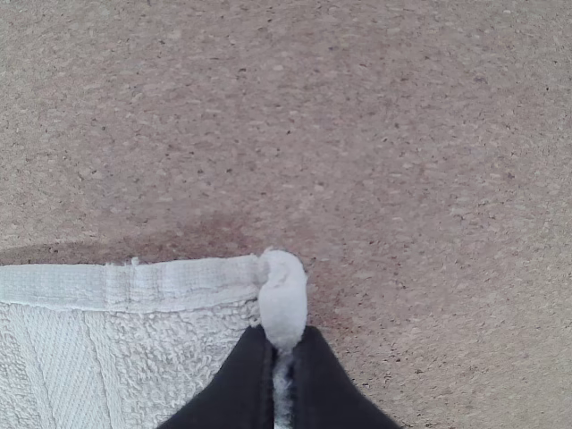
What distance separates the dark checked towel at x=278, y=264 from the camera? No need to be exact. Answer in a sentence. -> The camera can't see the dark checked towel from here.
